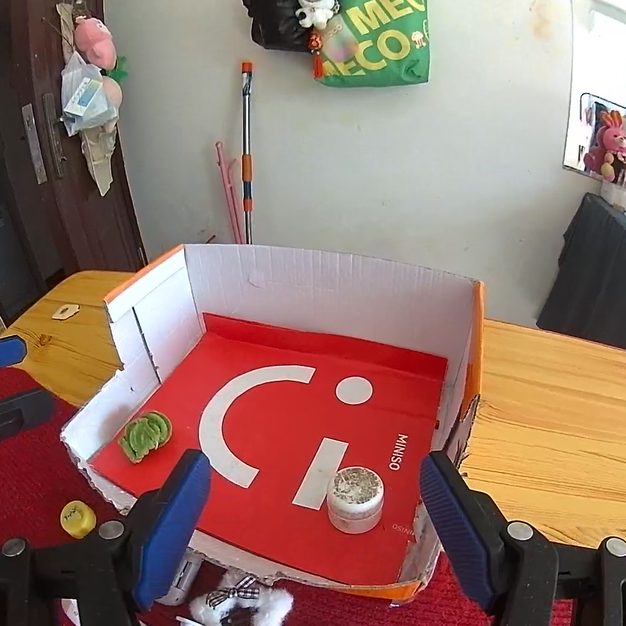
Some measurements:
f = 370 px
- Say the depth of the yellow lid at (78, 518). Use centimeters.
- 21.9 cm
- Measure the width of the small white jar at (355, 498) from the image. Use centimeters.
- 3.4 cm
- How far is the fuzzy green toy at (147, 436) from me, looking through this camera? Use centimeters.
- 25.9 cm
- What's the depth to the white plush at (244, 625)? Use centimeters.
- 17.0 cm
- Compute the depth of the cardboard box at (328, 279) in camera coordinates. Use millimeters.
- 310 mm
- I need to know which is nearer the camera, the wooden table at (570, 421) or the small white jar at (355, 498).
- the small white jar
